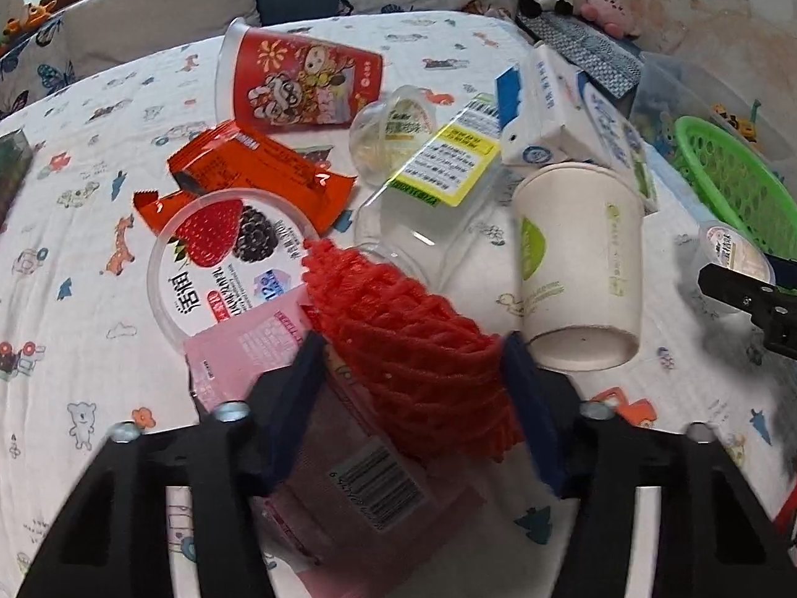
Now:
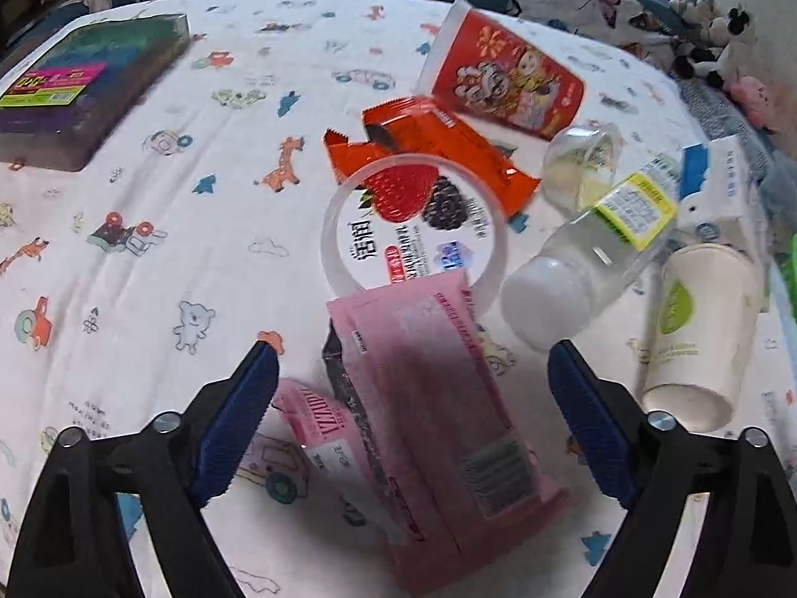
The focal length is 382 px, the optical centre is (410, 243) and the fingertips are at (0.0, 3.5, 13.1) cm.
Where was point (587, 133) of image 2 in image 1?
[382, 106]
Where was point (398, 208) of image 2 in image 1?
[210, 251]
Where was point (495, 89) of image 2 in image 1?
[289, 98]
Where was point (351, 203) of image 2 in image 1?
[167, 259]
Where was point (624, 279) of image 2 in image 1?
[460, 239]
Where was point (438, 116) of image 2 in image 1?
[241, 141]
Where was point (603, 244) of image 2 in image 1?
[412, 214]
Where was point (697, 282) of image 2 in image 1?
[544, 212]
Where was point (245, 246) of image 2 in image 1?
[104, 336]
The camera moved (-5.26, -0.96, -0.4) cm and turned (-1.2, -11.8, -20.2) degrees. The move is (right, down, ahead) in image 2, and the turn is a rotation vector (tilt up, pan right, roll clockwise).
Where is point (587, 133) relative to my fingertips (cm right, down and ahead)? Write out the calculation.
In image 1: (382, 106)
Lens distortion: too large to triangulate
Depth ≈ 20.6 cm
Right of the camera ≈ 10.7 cm
Down from the camera ≈ -6.6 cm
From the fingertips = (right, down, depth) - fingertips = (10.7, -6.6, 20.6) - (0.0, 3.5, 13.1) = (10.7, -10.1, 7.5) cm
Between the fingers? no
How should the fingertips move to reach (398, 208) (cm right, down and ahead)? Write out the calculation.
In image 1: (210, 251)
Lens distortion: too large to triangulate
Depth ≈ 18.3 cm
Right of the camera = (x - centre x) × depth / focal length = (398 - 410) × 18.3 / 382 = -0.6 cm
Down from the camera = (y - centre y) × depth / focal length = (208 - 243) × 18.3 / 382 = -1.7 cm
From the fingertips = (right, down, depth) - fingertips = (-0.6, -1.7, 18.3) - (0.0, 3.5, 13.1) = (-0.6, -5.2, 5.2) cm
Between the fingers? no
